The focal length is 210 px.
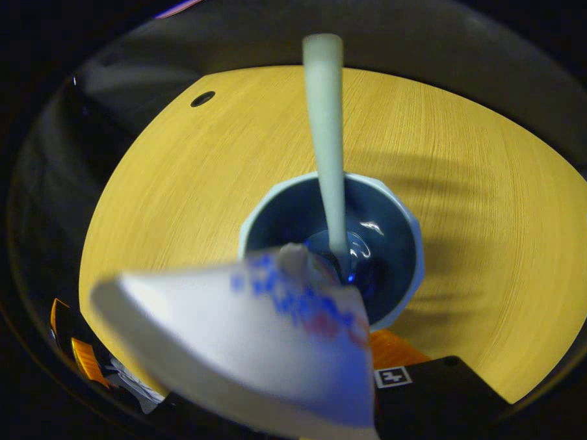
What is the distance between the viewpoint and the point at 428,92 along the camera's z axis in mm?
259

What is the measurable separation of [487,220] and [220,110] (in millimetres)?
471

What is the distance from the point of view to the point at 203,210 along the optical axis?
9.92 inches

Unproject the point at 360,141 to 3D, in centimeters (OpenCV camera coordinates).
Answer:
(8.4, -11.7, 24.5)

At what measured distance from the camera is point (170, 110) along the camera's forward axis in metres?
0.382

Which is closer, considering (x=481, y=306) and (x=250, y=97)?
(x=481, y=306)

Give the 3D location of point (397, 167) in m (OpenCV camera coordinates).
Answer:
(0.123, -0.074, 0.223)

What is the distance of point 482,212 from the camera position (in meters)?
0.181

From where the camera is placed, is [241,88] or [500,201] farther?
[241,88]

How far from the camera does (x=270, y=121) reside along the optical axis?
0.285m

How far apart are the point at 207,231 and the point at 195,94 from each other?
1.358 feet

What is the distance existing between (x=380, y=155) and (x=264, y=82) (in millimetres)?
300

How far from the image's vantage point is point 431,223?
19.4cm

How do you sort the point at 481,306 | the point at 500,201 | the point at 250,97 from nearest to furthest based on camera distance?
1. the point at 481,306
2. the point at 500,201
3. the point at 250,97

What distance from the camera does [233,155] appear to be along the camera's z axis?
0.274 metres

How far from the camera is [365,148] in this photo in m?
0.239

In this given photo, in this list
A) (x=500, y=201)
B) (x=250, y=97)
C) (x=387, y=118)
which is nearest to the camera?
(x=500, y=201)

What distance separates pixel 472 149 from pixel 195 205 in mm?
412

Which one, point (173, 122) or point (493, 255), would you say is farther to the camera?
point (173, 122)

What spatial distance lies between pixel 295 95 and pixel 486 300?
1.466ft

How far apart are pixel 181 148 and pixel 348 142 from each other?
0.277 metres

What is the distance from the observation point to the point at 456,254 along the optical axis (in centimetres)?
17.7

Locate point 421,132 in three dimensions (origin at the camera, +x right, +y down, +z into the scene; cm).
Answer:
(17.7, -14.6, 23.4)
